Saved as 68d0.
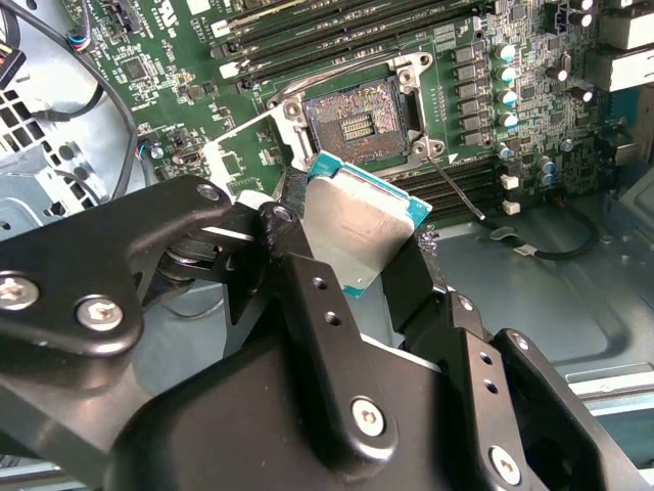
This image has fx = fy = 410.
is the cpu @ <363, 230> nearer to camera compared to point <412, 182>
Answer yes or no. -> yes
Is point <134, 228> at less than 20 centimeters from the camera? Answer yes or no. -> yes
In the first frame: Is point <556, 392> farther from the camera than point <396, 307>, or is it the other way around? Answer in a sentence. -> As for point <556, 392> and point <396, 307>, the farther away is point <396, 307>.
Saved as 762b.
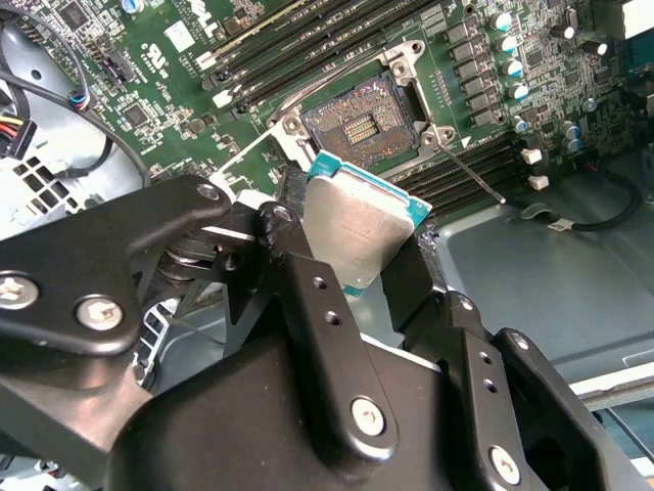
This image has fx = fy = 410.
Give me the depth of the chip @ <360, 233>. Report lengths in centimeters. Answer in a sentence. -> In camera coordinates, the chip @ <360, 233> has a depth of 14.5 centimeters.
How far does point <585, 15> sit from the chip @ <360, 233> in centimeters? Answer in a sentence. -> The chip @ <360, 233> and point <585, 15> sit about 18.8 centimeters from each other.
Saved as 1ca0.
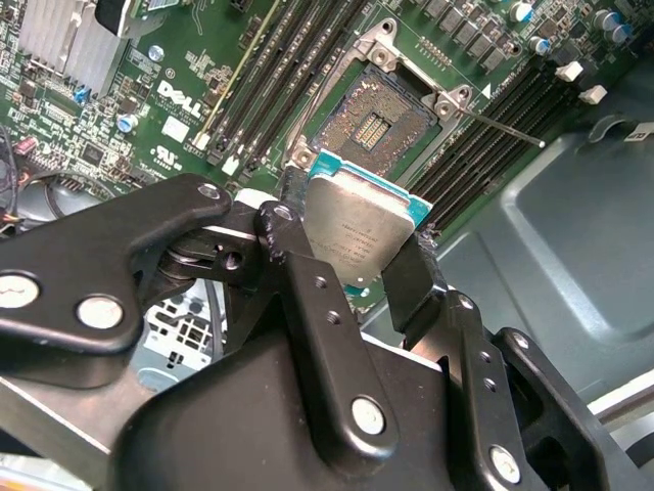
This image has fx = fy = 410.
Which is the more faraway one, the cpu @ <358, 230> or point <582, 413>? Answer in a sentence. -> Seen from the camera, of the cpu @ <358, 230> and point <582, 413> the further one is the cpu @ <358, 230>.
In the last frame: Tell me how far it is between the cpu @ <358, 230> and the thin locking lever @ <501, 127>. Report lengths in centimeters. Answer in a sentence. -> Measured point to point, the cpu @ <358, 230> and the thin locking lever @ <501, 127> are 14.1 centimeters apart.
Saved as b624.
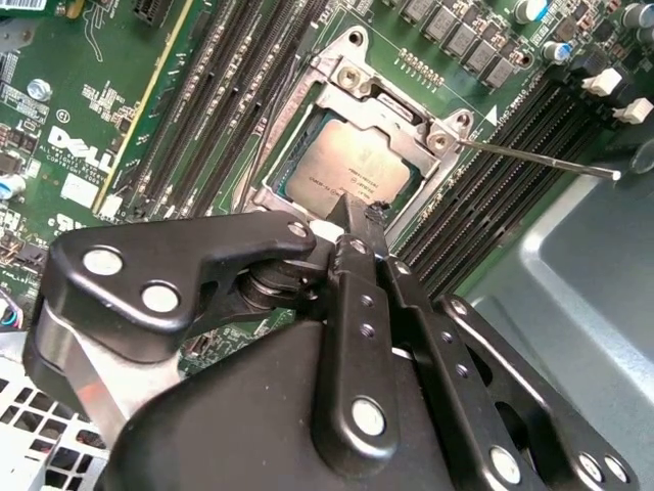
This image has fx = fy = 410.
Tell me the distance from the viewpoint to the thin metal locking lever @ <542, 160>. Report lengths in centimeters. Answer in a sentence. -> From where the picture was taken, the thin metal locking lever @ <542, 160> is about 12.7 centimeters away.
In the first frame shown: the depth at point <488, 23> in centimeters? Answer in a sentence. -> The distance from the camera to point <488, 23> is 22.5 centimeters.
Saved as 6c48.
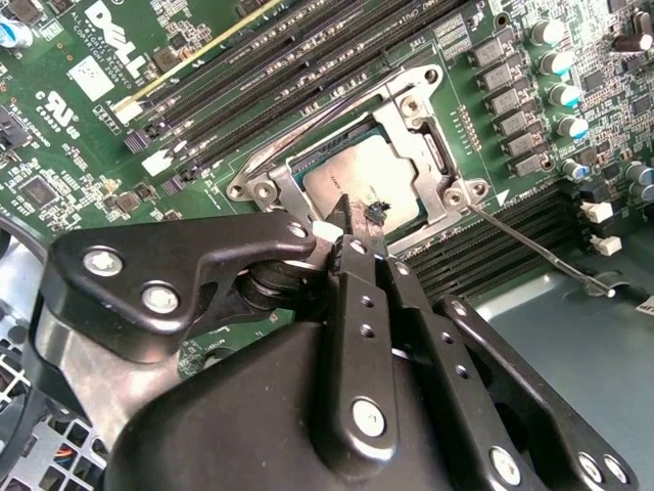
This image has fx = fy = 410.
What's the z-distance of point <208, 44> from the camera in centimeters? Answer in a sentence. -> The range from the camera to point <208, 44> is 15.1 centimeters.
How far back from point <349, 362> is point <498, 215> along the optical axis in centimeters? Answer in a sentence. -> The additional distance from the camera to point <498, 215>, beyond point <349, 362>, is 11.7 centimeters.
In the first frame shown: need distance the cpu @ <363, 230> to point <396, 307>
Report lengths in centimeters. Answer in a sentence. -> The segment joining the cpu @ <363, 230> and point <396, 307> has a length of 2.9 centimeters.
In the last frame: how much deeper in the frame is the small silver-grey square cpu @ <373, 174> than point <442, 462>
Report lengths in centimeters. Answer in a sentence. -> Along the optical axis, the small silver-grey square cpu @ <373, 174> is offset behind point <442, 462> by 10.0 centimeters.
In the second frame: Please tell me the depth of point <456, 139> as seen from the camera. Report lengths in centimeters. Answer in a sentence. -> The distance from the camera to point <456, 139> is 25.6 centimeters.
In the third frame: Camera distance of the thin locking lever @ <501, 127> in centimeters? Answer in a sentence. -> The thin locking lever @ <501, 127> sits 23.3 centimeters from the camera.
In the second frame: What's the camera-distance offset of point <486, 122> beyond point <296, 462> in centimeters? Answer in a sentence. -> The distance from the camera to point <486, 122> exceeds that to point <296, 462> by 19.0 centimeters.
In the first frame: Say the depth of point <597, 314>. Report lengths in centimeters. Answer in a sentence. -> The camera sees point <597, 314> at a depth of 20.8 centimeters.
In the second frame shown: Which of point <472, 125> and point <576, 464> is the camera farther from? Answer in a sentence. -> Between point <576, 464> and point <472, 125>, the one that lies farther from the camera is point <472, 125>.
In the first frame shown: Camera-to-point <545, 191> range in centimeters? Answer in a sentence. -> The scene depth at point <545, 191> is 28.2 centimeters.
